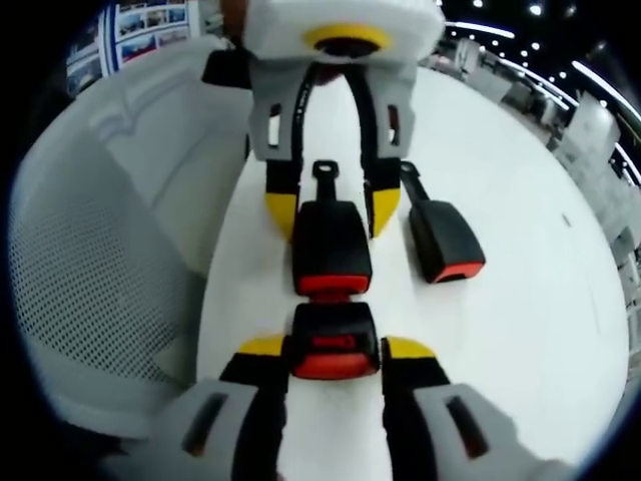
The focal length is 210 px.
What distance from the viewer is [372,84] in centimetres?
9.0

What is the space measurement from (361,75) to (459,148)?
0.967ft

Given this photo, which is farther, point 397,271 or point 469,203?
point 469,203

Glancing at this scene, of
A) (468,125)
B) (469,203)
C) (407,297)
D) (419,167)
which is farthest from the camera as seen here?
(468,125)

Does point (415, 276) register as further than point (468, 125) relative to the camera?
No

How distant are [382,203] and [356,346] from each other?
93mm

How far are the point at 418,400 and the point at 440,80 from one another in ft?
4.243

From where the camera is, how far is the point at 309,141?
257 mm

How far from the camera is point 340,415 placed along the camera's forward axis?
10.3cm

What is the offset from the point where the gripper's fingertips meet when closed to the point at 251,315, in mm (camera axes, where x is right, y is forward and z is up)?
(-57, 13, 13)

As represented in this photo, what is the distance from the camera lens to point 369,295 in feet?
0.491

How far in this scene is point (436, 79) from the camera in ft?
2.432

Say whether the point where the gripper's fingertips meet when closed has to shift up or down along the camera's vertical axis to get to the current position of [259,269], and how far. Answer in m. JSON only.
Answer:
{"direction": "up", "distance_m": 0.044}

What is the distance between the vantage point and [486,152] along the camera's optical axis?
0.978 ft

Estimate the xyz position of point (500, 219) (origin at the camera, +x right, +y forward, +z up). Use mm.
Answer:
(219, 201, 33)

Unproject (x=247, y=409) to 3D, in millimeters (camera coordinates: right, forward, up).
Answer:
(-23, 46, -48)

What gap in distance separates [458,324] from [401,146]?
13.8cm

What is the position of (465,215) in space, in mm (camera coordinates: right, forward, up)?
(154, 198, 33)

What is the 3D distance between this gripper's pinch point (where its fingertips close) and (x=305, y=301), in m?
0.036

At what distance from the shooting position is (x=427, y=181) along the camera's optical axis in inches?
8.80

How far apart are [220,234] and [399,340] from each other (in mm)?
163

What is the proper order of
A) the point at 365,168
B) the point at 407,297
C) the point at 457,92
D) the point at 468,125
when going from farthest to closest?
the point at 457,92, the point at 468,125, the point at 407,297, the point at 365,168

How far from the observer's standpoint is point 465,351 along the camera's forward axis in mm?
124

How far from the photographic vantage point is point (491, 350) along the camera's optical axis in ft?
0.399

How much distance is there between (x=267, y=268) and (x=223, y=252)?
4.4cm

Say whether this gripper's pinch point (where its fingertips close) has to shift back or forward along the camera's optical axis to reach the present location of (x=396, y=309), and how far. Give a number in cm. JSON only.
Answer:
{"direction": "forward", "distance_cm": 1.9}

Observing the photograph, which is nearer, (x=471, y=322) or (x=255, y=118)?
(x=255, y=118)
